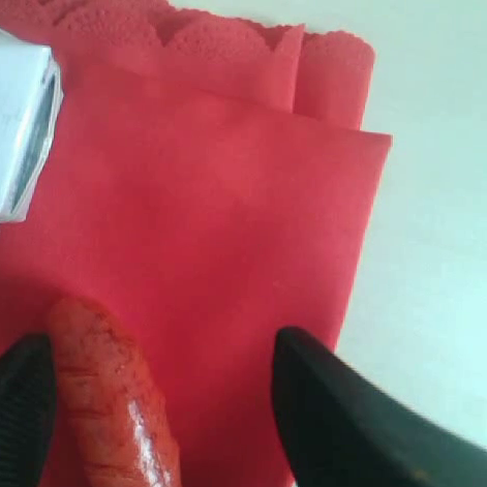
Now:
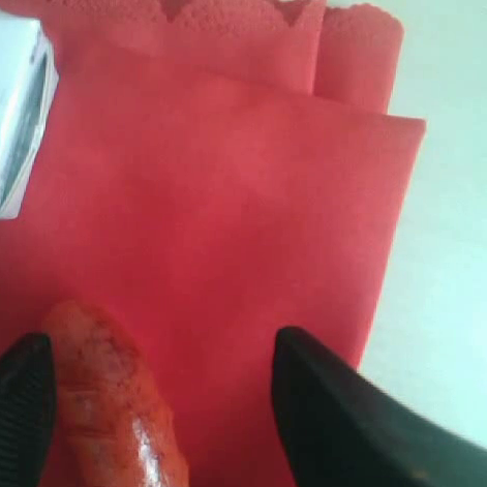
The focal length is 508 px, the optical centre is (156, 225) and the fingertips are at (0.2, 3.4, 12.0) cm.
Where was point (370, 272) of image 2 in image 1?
[343, 271]
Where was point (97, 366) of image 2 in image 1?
[97, 354]
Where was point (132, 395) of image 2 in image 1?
[128, 380]
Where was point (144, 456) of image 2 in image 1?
[138, 435]
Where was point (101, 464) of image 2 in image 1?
[100, 443]
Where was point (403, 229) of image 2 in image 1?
[374, 233]
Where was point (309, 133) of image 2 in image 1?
[288, 146]
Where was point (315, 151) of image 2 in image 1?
[294, 162]
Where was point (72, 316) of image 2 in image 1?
[75, 310]
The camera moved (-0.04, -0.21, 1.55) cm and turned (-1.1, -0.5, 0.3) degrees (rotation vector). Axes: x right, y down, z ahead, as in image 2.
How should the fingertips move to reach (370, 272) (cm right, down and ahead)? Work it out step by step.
In image 1: (343, 271)
Lens distortion: small
With the camera's turn undone = (343, 271) rotated by (1.1, 0.5, -0.3) degrees = (348, 260)
Shift in x = 348 − 370 = -22 px
Pixels from centre = 348 − 156 = 192 px
Depth = (focal length × move right − pixels from centre × move ahead) / shift = (508 × (-0.04) − 192 × 1.55) / (-22) = (-20.32 − 297.6) / (-22) = -317.92 / (-22) = 14.5 cm
Right of the camera = (x − centre x) × depth / focal length = (370 − 156) × 14.5 / 508 = 6.1 cm
Down from the camera = (y − centre y) × depth / focal length = (272 − 225) × 14.5 / 508 = 1.3 cm
Offset = (right, down, depth) − fingertips = (6.1, 1.3, 14.5) − (0.2, 3.4, 12.0) = (5.9, -2.1, 2.5) cm
If I closed now, would that point be between the fingertips? no
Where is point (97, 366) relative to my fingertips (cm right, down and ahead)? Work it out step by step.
In image 1: (97, 354)
Lens distortion: small
With the camera's turn undone = (97, 354) rotated by (1.1, 0.5, -0.3) degrees = (102, 344)
Shift in y = 344 − 366 = -22 px
Pixels from centre = 344 − 225 = 119 px
Depth = (focal length × move down − pixels from centre × move ahead) / shift = (508 × (-0.21) − 119 × 1.55) / (-22) = (-106.68 − 184.45) / (-22) = -291.13 / (-22) = 13.2 cm
Right of the camera = (x − centre x) × depth / focal length = (97 − 156) × 13.2 / 508 = -1.5 cm
Down from the camera = (y − centre y) × depth / focal length = (366 − 225) × 13.2 / 508 = 3.7 cm
Offset = (right, down, depth) − fingertips = (-1.5, 3.7, 13.2) − (0.2, 3.4, 12.0) = (-1.7, 0.3, 1.2) cm
If I closed now, would that point be between the fingertips? maybe
